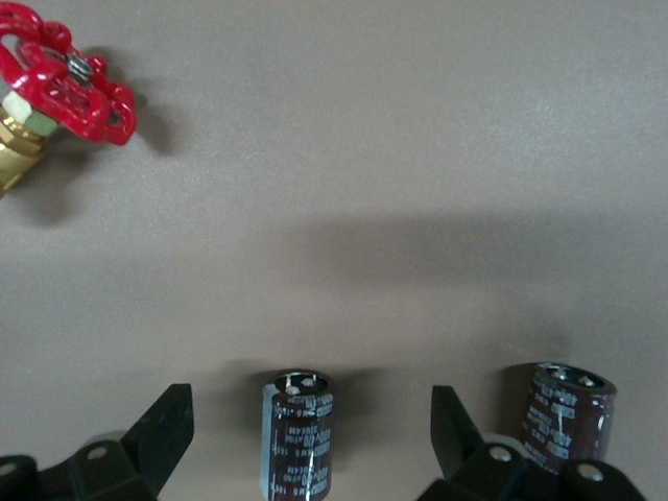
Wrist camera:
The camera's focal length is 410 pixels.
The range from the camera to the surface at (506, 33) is 6 inches.
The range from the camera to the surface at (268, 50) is 6 inches.
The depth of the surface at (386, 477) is 7 inches.
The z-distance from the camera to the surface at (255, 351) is 7 inches.
